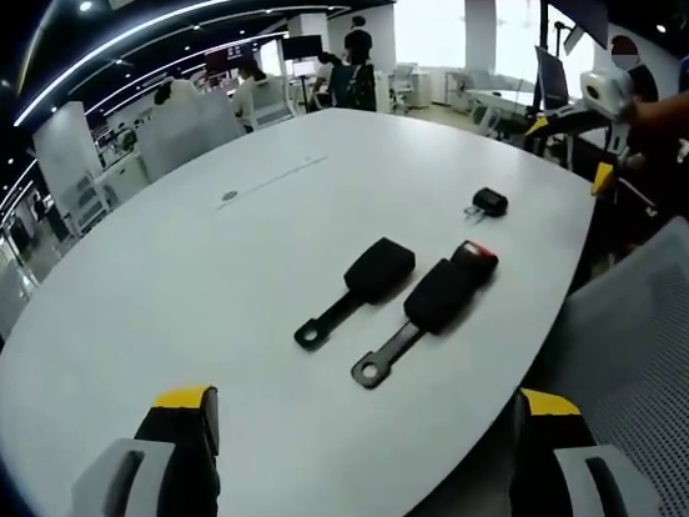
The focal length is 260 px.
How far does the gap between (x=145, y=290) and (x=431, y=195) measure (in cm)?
51.8

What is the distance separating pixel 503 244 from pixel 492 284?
0.083m

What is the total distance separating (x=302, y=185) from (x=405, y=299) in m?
0.334

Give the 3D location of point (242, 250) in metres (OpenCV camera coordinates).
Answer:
(-0.156, -0.013, 0.385)

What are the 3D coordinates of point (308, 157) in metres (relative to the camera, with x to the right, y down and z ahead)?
(-0.091, -0.250, 0.622)

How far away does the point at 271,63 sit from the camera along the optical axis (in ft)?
9.631

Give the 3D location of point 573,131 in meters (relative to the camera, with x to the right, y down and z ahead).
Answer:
(0.328, -0.191, 0.242)

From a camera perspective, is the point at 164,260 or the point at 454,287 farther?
the point at 164,260

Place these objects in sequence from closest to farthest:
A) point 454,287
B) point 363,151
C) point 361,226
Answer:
point 454,287, point 361,226, point 363,151

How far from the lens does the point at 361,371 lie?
0.742 ft

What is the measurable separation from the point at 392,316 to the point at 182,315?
27.3 cm

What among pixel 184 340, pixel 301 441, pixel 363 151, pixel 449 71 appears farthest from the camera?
pixel 449 71

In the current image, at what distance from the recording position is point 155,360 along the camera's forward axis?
25.4 centimetres

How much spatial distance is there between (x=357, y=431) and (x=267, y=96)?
2.637 m

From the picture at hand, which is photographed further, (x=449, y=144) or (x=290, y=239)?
(x=449, y=144)

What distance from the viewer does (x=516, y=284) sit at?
0.270 meters

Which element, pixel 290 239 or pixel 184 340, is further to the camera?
pixel 290 239

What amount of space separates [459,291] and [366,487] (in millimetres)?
201

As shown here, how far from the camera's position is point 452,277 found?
0.254 meters

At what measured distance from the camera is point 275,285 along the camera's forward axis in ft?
1.059

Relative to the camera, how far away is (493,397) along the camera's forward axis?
0.184 m

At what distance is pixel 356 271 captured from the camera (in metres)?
0.287

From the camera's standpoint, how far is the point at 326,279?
12.56 inches
